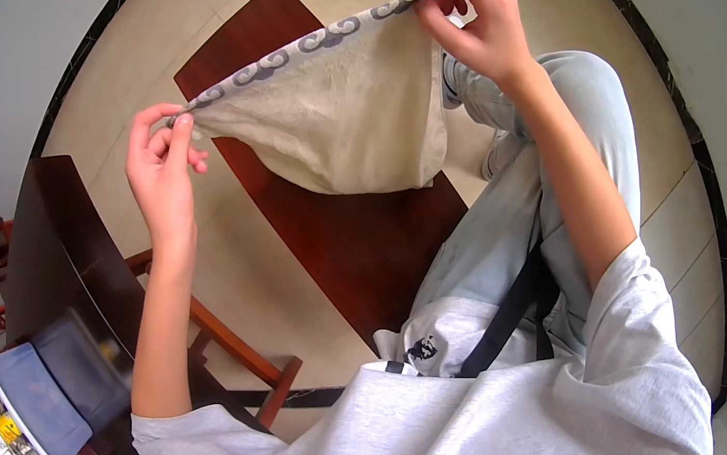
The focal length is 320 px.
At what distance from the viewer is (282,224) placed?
0.550 metres

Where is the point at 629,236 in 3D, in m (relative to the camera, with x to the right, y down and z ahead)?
(0.268, 0.009, 0.241)

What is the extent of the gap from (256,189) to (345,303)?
0.843 feet

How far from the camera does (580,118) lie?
269mm

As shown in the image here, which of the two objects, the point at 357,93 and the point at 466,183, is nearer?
the point at 357,93

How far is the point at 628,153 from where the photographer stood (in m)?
0.259

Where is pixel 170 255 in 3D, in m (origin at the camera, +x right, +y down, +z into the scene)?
(-0.171, 0.025, 0.246)

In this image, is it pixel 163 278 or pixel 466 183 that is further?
pixel 466 183

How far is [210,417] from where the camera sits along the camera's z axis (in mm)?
293

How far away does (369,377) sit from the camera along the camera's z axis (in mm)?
312

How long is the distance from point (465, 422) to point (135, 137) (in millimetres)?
385

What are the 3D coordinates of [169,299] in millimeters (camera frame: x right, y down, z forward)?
(-178, 66, 251)

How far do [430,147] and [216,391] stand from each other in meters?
0.472

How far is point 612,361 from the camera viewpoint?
201 mm

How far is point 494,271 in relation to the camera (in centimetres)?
36.9

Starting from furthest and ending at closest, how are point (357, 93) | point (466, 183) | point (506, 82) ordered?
1. point (466, 183)
2. point (357, 93)
3. point (506, 82)

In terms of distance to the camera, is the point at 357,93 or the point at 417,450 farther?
the point at 357,93

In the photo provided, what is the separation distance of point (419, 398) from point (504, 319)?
0.443ft

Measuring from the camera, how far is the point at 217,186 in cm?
106.8

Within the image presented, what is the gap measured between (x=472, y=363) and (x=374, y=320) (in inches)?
9.32

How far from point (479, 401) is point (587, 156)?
248 millimetres

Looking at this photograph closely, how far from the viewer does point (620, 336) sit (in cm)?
20.5

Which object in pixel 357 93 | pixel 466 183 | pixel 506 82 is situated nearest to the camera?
pixel 506 82
